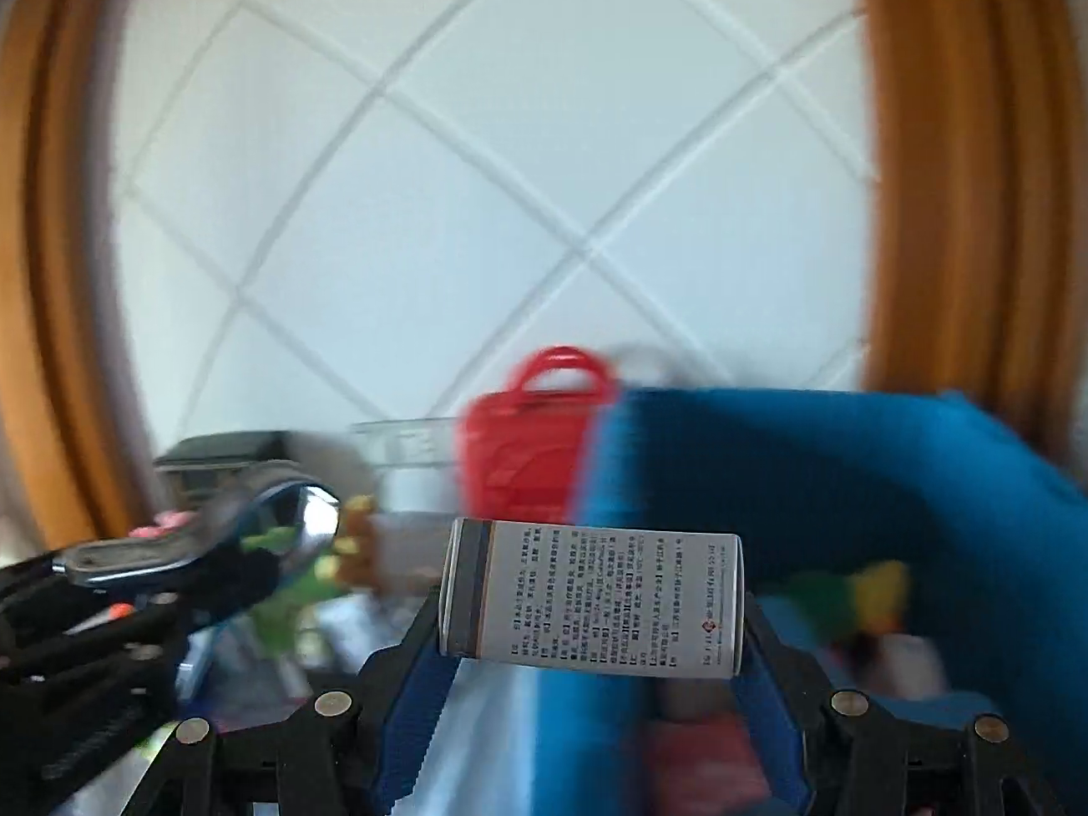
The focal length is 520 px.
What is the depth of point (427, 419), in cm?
79.7
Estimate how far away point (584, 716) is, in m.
0.179
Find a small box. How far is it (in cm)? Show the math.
Position in the image: (593, 606)
Endpoints: (587, 671), (596, 529)
Apparent size = sqrt((596 - 587)**2 + (671 - 529)**2) = 142 px
Real size ~ 2.7 cm
Distance = focal length * real size / apparent size = 520 * 2.7 / 142 = 9.9 cm
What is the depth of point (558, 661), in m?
0.090
